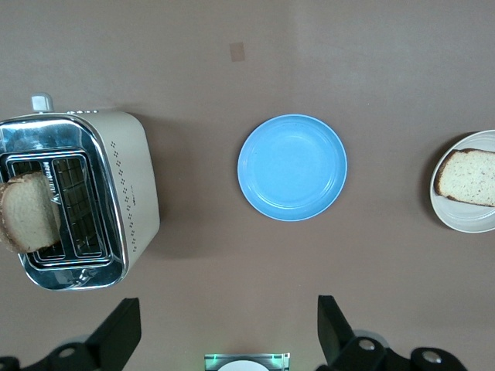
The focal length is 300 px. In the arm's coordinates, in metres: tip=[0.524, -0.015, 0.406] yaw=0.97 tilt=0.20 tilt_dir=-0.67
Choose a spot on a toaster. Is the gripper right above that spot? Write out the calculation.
Toaster: pixel (115, 202)
Going straight down, the gripper lands at: (247, 160)
Offset right in the image ≈ -0.173 m
Offset up in the image ≈ -0.022 m
Image right, in the arm's axes = (cos(yaw), sin(yaw)) = (cos(0.97), sin(0.97)) = (0.565, 0.825)
Image up, in the arm's axes = (-sin(yaw), cos(yaw)) = (-0.825, 0.565)
Move = offset right × image right + offset up × image up = -0.173 × (0.565, 0.825) + (-0.022) × (-0.825, 0.565) = (-0.080, -0.155) m
Target = tip + move = (0.524, -0.015) + (-0.080, -0.155) = (0.444, -0.170) m
Length of the move = √((-0.080)² + (-0.155)²) = 0.174 m
Lined up (within 0.02 m)? 0.174 ≥ 0.02, so no
